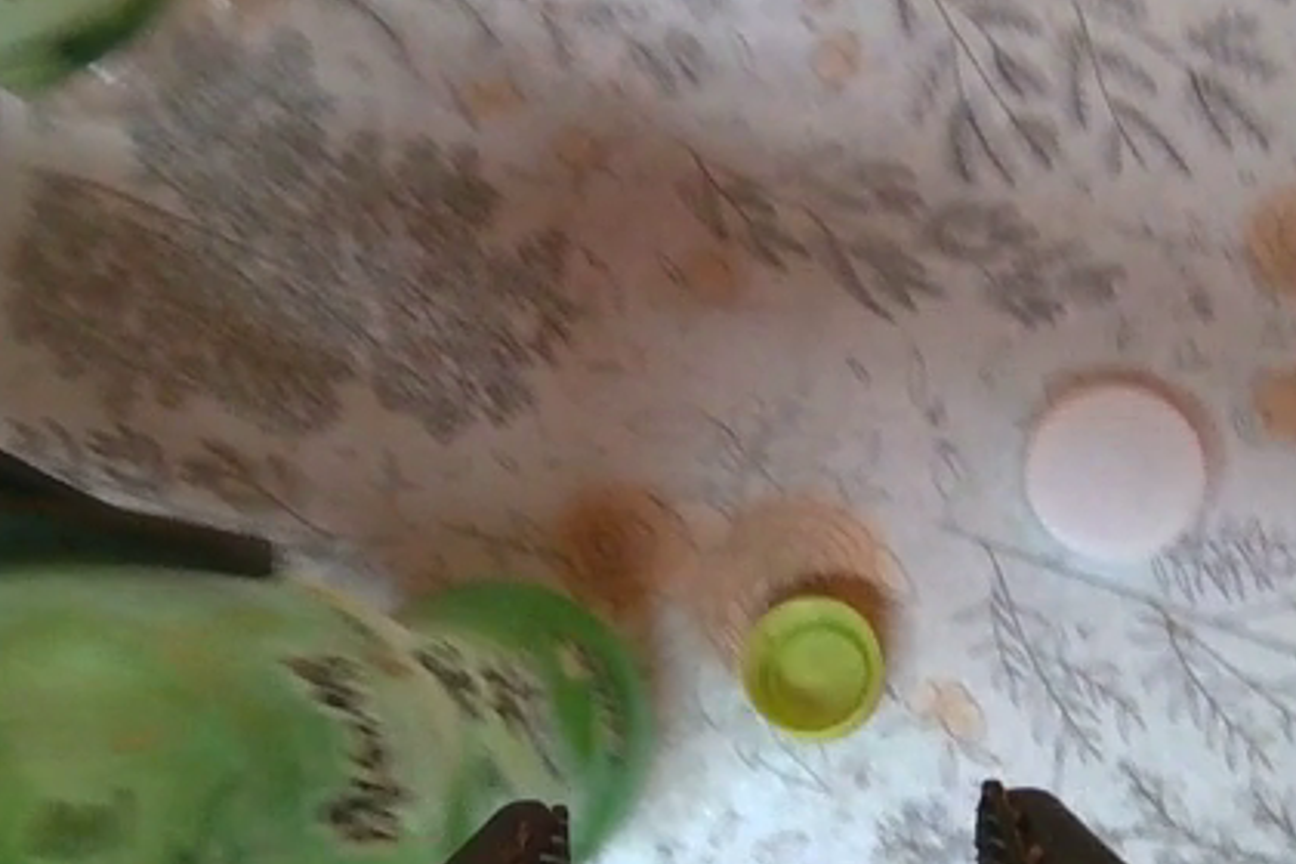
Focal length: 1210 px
Input: Ranked by vertical place in the image, with rank 1 nearest the top edge, which of the round yellow-green plastic cap at (x=816, y=671) or the white cap at (x=1118, y=464) has the higher-numbered rank?
Output: the round yellow-green plastic cap
Input: Suppose you skip the white cap at (x=1118, y=464) except when it is nearer the camera than the green plastic bottle at (x=87, y=813). Do you skip the white cap at (x=1118, y=464)?
Output: yes
Input: If I put my fingers on the left side of the white cap at (x=1118, y=464), from the camera's view, are they between the white cap at (x=1118, y=464) and the green plastic bottle at (x=87, y=813)?
Output: yes
Input: Which would a vertical shutter slit moving right-to-left across the frame expose last, the white cap at (x=1118, y=464) or the green plastic bottle at (x=87, y=813)?
Output: the green plastic bottle
Input: Suppose the image is mirrored top-to-bottom; is the white cap at (x=1118, y=464) then positioned higher in it than the round yellow-green plastic cap at (x=816, y=671)?
Output: no
Input: If this were one lens of a stereo pair, which would show the larger disparity between left and right images: the round yellow-green plastic cap at (x=816, y=671) or the green plastic bottle at (x=87, y=813)?
Output: the green plastic bottle
